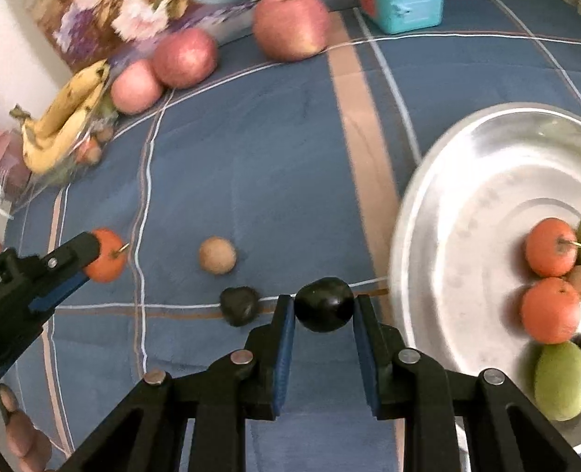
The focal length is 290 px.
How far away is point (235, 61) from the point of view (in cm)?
26.4

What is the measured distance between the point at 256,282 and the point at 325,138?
109 mm

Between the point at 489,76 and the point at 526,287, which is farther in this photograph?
the point at 489,76

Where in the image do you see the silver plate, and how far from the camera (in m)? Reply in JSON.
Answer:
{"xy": [475, 199], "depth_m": 0.148}

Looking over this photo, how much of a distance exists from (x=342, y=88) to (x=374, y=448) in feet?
0.827

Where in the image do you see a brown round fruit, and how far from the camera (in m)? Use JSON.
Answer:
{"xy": [216, 255], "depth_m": 0.176}

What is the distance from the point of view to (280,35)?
0.201 metres

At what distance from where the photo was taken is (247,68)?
0.822 feet

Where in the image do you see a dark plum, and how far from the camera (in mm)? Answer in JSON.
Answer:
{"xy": [325, 304], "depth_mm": 107}

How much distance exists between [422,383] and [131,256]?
0.797 ft

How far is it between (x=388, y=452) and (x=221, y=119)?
0.280 m

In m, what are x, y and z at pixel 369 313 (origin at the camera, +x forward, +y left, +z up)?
(0.095, -0.027, -0.027)

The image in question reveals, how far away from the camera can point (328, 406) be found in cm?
14.5

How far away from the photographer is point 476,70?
169 mm

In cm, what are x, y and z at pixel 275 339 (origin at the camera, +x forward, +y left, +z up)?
(8.6, 0.5, -3.3)

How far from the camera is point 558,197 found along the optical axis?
0.128 meters

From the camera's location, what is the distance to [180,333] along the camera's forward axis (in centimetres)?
19.0

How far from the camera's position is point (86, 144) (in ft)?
0.896

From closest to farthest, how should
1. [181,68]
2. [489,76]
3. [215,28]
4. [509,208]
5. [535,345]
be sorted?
[535,345] < [509,208] < [489,76] < [181,68] < [215,28]

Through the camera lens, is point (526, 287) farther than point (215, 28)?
No
